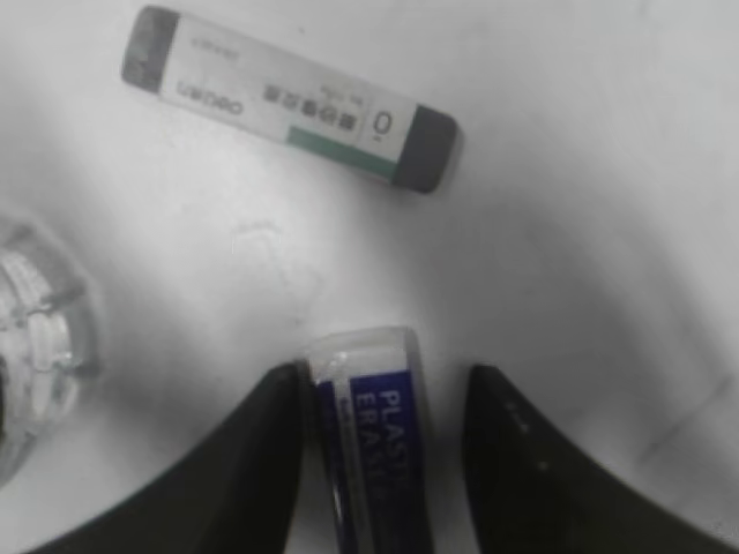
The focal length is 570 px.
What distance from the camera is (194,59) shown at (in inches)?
4.02

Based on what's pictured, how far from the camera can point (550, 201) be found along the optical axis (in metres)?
0.11

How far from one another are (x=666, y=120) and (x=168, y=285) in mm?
104

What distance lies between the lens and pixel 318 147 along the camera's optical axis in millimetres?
105

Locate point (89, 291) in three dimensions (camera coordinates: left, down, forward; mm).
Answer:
(58, 7, 118)

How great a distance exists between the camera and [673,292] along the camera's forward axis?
0.380ft

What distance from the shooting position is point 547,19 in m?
0.11

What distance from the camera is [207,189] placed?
11.4 cm

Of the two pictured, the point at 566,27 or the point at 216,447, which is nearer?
the point at 216,447

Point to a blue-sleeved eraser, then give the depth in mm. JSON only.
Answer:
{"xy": [375, 443], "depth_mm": 112}

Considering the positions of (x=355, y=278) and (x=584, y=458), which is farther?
(x=355, y=278)

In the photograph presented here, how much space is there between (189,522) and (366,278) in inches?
2.37

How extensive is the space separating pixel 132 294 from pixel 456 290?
67mm

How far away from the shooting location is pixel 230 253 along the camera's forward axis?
0.12 meters

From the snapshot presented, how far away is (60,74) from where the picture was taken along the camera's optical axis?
11.0 centimetres

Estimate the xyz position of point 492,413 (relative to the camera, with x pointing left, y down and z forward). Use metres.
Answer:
(-0.021, 0.027, 0.097)

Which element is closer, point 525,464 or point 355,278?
point 525,464

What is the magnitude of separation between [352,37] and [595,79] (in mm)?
47

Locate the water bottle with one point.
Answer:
[29,335]
